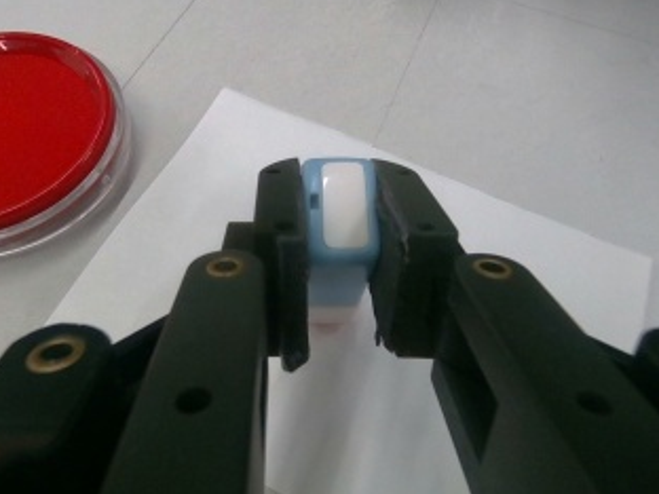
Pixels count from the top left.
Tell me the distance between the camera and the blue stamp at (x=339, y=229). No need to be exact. 4 inches.
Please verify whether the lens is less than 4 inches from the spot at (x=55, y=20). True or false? False.
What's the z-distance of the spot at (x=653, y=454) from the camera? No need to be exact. 2 inches.
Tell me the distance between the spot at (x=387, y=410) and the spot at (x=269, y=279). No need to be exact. 2 inches.
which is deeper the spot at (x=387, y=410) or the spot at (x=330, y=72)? The spot at (x=330, y=72).
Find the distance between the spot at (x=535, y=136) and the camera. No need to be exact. 7 inches.
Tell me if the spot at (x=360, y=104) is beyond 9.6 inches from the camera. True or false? False.
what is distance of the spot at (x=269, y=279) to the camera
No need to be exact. 3 inches.
